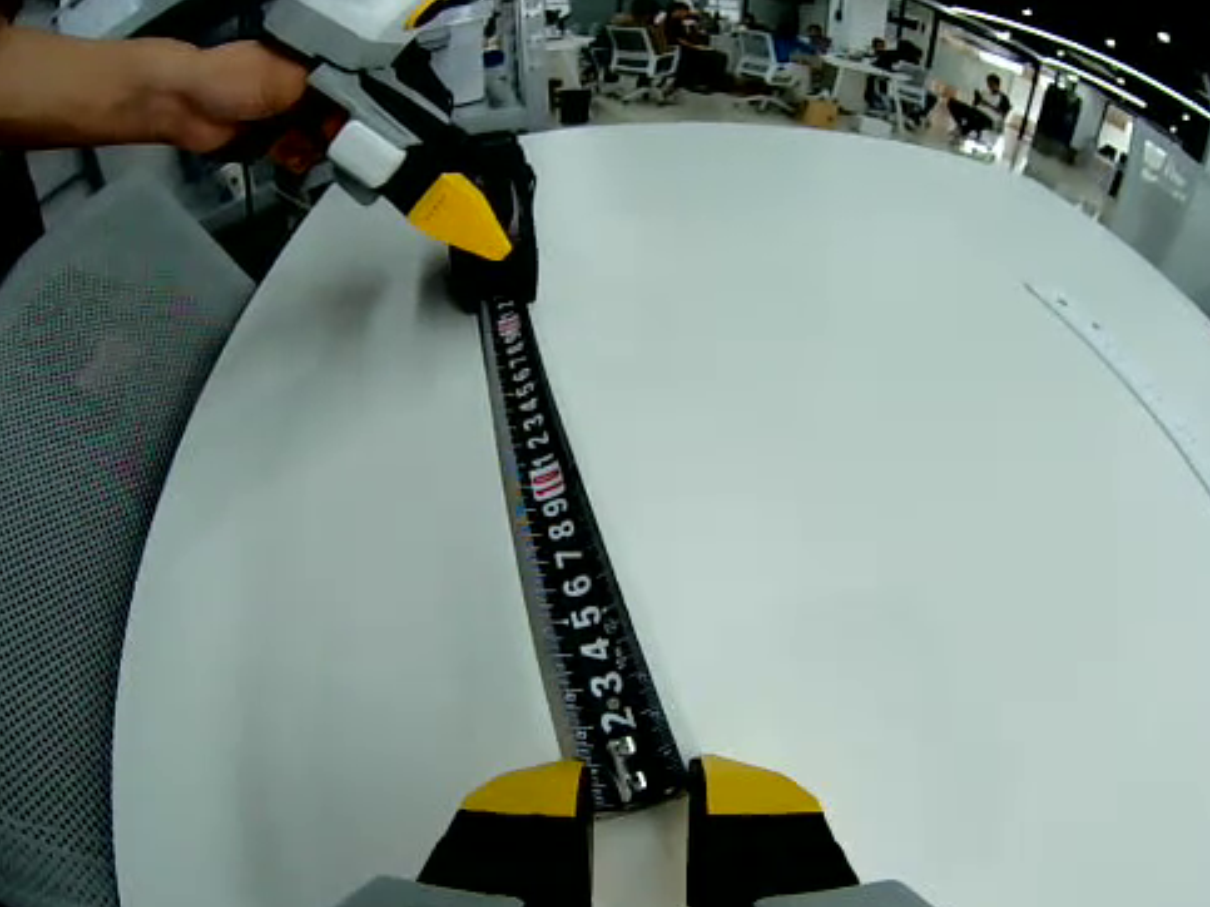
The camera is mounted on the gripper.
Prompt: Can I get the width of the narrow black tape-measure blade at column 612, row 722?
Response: 26 millimeters

